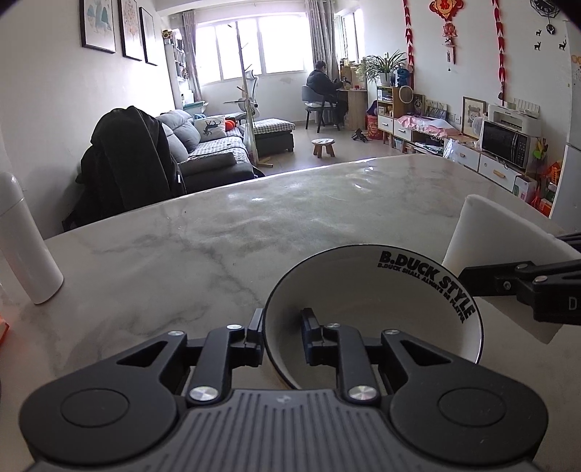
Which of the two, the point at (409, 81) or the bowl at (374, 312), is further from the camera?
the point at (409, 81)
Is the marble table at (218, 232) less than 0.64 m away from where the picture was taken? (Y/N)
Y
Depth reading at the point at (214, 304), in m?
about 0.24 m
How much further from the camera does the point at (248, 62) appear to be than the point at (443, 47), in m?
about 2.06 m
